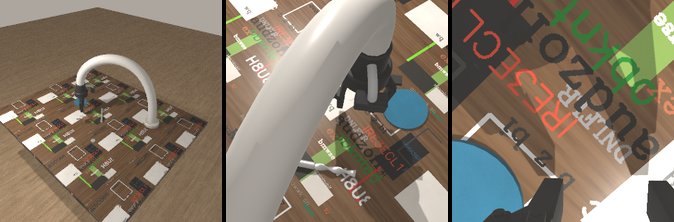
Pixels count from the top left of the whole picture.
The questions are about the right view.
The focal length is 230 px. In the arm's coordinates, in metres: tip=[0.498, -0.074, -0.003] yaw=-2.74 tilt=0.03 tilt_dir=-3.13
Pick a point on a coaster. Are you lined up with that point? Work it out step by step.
Coaster: pixel (452, 183)
Spot straight below the gripper: (602, 181)
Gap right in the picture: about -0.091 m
Gap up in the picture: about 0.000 m
Picture right, in the arm's axes = (cos(yaw), sin(yaw)) = (cos(-2.74), sin(-2.74)) = (-0.920, -0.391)
Picture up, in the arm's axes = (-sin(yaw), cos(yaw)) = (0.391, -0.920)
Move = gap right * picture right + gap up * picture up = -0.091 * (-0.920, -0.391) + 0.000 * (0.391, -0.920) = (0.084, 0.036) m
Target = tip + move = (0.498, -0.074) + (0.084, 0.036) = (0.582, -0.038) m
Length of the move = sqrt(0.084^2 + 0.036^2) = 0.091 m
Lined up (within 0.02 m)? 0.091 >= 0.02, so no
